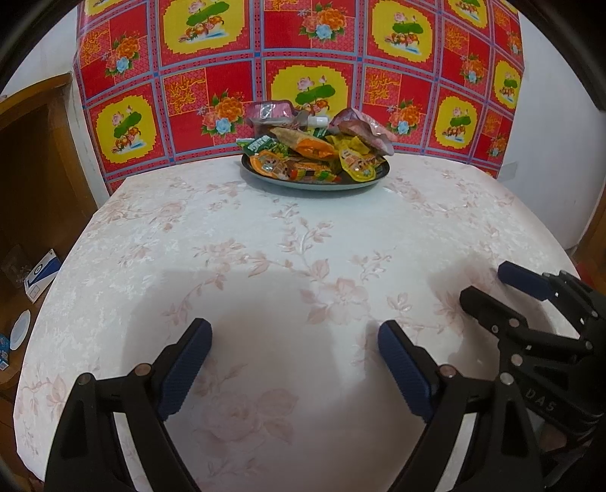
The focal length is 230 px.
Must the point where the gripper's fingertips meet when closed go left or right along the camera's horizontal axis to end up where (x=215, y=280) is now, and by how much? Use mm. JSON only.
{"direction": "left", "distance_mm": 50}

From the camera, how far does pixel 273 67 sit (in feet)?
0.782

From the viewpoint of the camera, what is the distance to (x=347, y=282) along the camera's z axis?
14.3 cm

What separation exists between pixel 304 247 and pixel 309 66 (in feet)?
0.893

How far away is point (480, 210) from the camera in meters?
0.215

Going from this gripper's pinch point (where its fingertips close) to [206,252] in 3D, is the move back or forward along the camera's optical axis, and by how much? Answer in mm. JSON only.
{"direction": "forward", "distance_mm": 32}

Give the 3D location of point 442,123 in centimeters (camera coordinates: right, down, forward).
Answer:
(27.7, -24.9, 30.8)

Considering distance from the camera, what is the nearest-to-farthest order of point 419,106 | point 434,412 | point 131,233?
1. point 434,412
2. point 131,233
3. point 419,106

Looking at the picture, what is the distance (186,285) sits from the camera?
140mm

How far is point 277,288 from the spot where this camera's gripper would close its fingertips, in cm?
2.1

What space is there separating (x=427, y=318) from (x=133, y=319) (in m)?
0.184

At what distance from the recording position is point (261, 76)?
0.808ft

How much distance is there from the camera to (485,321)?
0.098m

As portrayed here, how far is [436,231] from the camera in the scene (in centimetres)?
18.4

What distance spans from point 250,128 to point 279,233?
0.220 meters

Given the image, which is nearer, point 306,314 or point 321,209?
point 306,314

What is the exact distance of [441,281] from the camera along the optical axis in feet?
0.466

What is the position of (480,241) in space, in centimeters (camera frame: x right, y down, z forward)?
(18.6, -1.6, 17.5)

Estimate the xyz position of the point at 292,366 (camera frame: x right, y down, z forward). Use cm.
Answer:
(0.0, 5.3, 10.5)

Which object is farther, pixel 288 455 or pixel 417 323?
pixel 417 323

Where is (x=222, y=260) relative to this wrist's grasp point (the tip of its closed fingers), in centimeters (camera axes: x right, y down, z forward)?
(-4.9, -3.3, 2.6)

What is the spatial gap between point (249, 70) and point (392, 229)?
278 millimetres

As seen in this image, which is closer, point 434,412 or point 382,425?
point 434,412

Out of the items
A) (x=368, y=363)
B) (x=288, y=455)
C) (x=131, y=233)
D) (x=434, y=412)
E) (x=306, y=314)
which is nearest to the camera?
(x=434, y=412)

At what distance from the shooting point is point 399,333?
9.2 centimetres

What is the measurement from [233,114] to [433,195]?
28.9 centimetres

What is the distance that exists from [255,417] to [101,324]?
120mm
